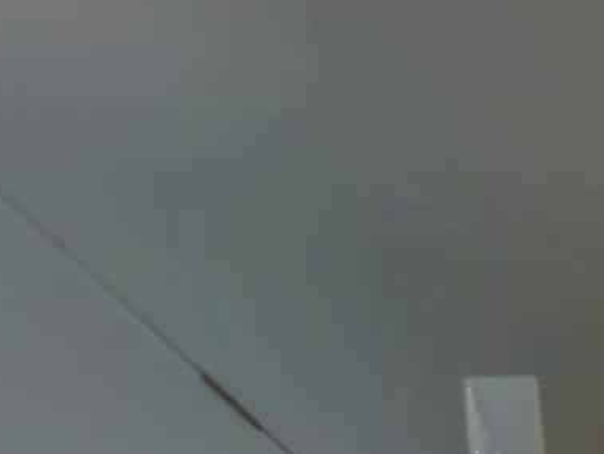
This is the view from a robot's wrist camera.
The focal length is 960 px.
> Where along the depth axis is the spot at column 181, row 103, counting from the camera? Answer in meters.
0.407m.
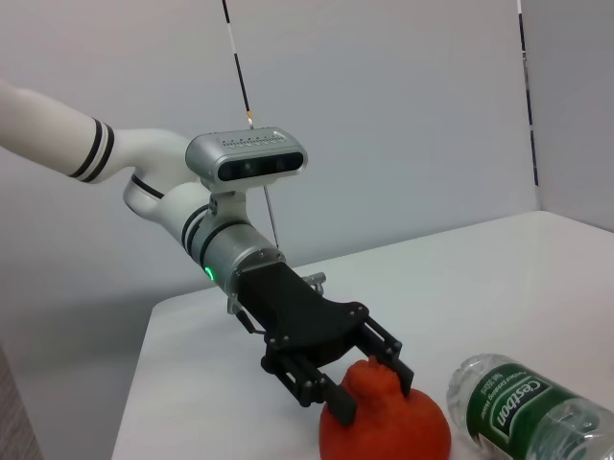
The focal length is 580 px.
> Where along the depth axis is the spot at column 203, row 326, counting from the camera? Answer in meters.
0.698m.
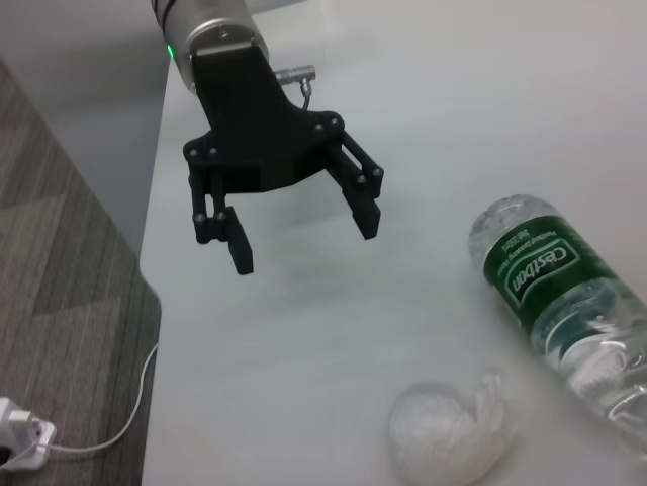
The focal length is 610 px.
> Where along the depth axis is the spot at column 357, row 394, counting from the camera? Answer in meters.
0.372m.
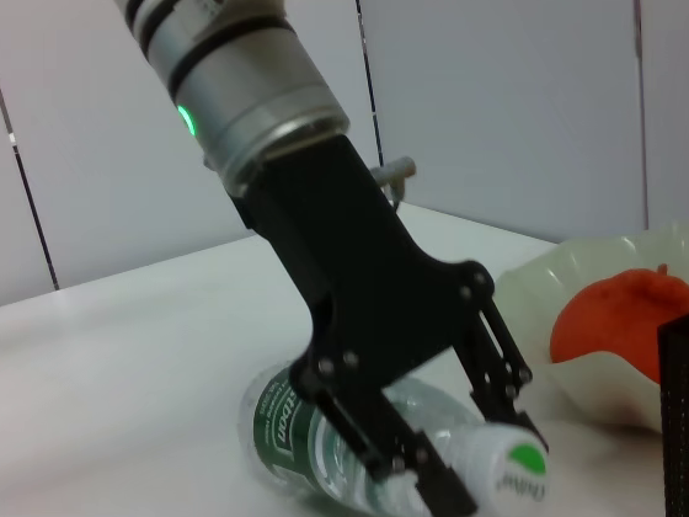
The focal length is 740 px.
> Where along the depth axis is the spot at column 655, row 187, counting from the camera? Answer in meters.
0.565m.
